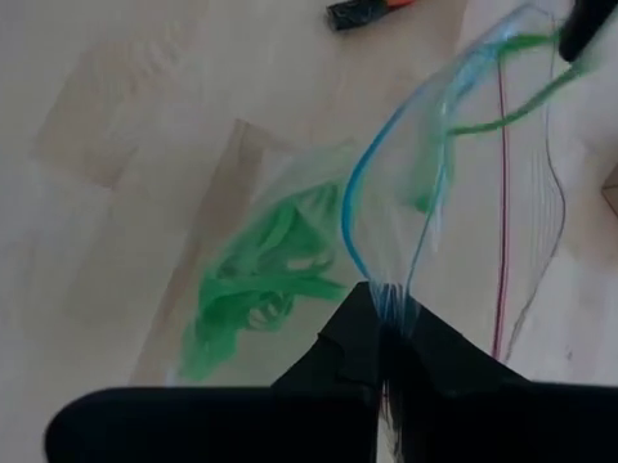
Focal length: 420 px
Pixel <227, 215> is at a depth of 9.6 inches.
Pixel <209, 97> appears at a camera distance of 9.8 inches.
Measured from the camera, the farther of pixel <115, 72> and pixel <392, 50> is pixel <392, 50>.
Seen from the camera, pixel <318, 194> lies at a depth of 10.1 inches.
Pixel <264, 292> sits 9.1 inches from the camera.
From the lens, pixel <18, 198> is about 8.3 inches away.
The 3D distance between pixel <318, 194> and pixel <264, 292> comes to 2.7 inches.
